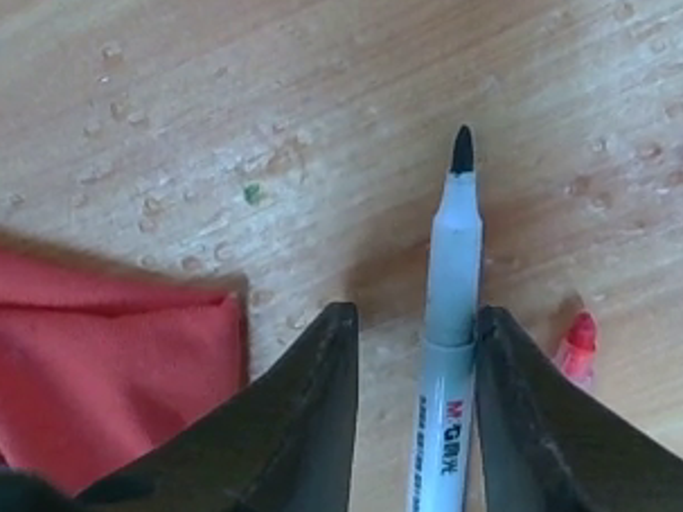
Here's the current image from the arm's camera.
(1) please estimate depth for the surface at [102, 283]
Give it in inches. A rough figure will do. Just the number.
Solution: 6
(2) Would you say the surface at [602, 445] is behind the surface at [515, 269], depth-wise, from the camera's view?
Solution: no
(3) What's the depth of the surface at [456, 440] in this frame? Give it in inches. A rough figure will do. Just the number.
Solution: 6
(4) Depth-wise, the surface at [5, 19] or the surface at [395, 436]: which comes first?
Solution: surface at [5, 19]
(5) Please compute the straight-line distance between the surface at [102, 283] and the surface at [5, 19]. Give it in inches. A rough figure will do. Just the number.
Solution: 2
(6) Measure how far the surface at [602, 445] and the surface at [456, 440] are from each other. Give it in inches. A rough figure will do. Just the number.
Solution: 3
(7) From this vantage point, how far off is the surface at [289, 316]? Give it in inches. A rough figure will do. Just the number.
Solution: 6
